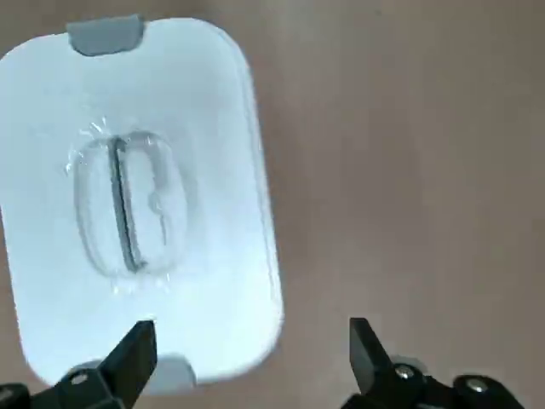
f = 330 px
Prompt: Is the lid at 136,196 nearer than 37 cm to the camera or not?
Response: Yes.

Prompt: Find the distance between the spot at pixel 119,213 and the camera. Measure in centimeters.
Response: 28.3 cm.

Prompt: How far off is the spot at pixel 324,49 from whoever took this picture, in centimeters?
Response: 29.3 cm.

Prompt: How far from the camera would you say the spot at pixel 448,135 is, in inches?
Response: 11.8 in.

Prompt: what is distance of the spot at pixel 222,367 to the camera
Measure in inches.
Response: 11.3 in.

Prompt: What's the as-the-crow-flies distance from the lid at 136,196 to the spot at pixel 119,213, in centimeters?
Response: 2.1 cm.

